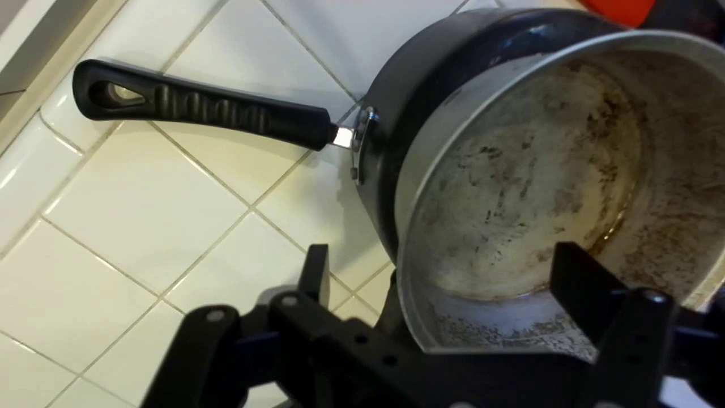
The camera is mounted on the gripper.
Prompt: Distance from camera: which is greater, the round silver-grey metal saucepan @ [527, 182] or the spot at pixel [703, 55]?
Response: The round silver-grey metal saucepan @ [527, 182].

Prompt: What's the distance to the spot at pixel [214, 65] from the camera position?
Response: 27.3 centimeters.

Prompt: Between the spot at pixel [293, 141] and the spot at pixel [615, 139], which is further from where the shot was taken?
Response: The spot at pixel [293, 141].

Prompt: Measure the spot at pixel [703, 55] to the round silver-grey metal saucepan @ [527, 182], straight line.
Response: 8.8 centimeters.

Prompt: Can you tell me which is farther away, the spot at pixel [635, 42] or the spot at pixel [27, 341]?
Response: The spot at pixel [27, 341].

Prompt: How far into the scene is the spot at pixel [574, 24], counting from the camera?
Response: 19.4 centimeters.

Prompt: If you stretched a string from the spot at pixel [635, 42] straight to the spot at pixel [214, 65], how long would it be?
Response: 23.5 centimeters.

